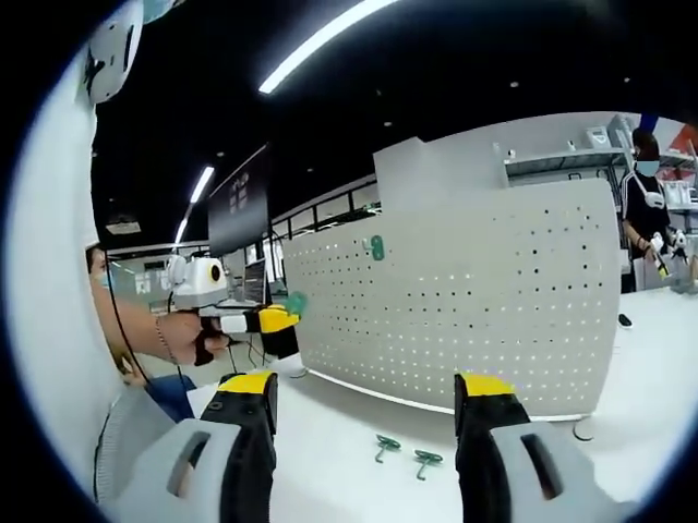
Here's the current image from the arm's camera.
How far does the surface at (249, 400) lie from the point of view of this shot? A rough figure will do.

Depth: 8 cm.

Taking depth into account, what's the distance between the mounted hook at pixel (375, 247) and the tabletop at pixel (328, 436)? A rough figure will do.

About 36 cm, straight-line.

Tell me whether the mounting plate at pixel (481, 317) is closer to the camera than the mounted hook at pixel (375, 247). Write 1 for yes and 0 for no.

1

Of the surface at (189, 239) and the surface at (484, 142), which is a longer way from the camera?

Farther: the surface at (189, 239)

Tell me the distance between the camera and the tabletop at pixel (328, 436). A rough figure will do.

33 cm or so.

